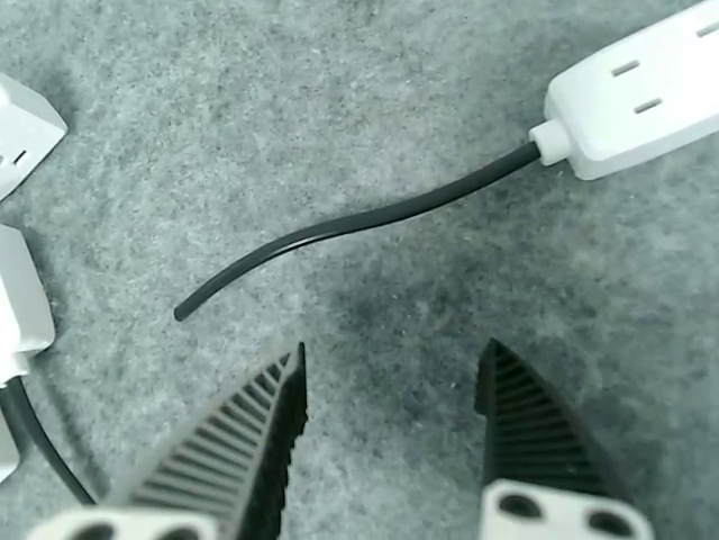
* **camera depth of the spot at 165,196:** 16.4 cm
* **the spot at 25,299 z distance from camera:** 15.5 cm
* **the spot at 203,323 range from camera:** 15.7 cm
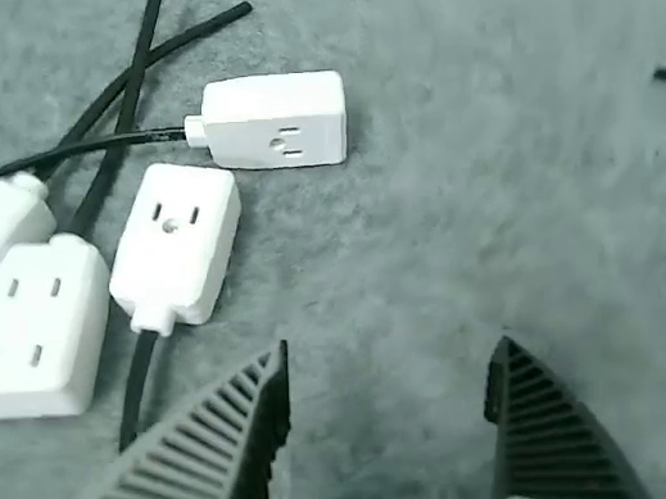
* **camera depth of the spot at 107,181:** 18.7 cm
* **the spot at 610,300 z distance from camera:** 16.9 cm
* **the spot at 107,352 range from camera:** 16.0 cm
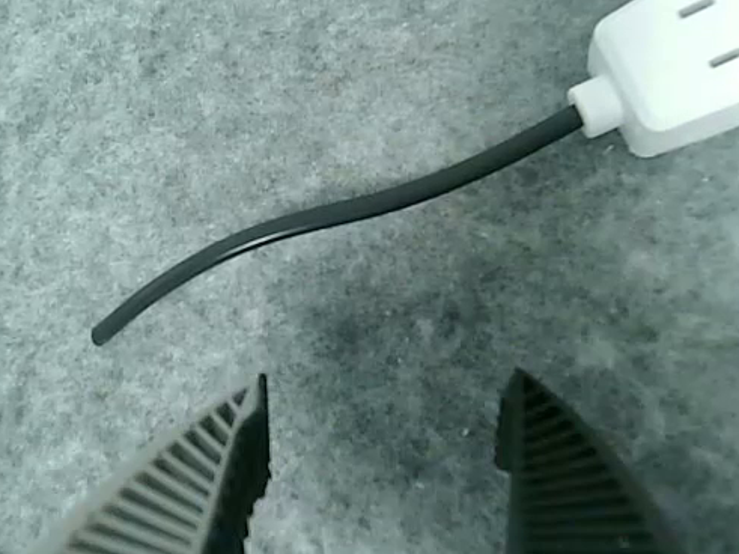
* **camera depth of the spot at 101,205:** 16.0 cm
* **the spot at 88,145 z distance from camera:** 16.2 cm
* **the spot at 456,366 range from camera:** 14.0 cm
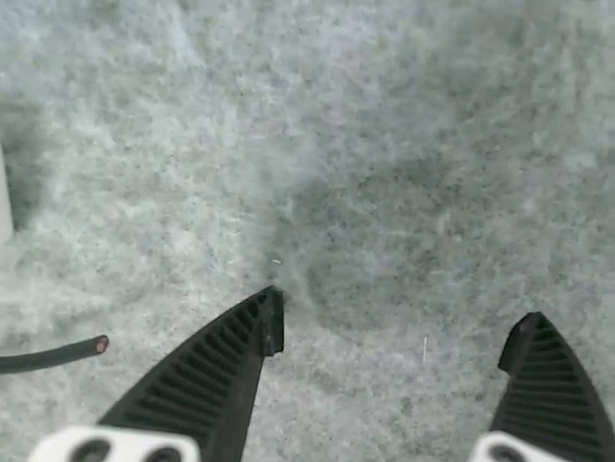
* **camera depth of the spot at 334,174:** 11.9 cm
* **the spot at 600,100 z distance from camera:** 11.6 cm
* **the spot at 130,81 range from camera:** 11.3 cm
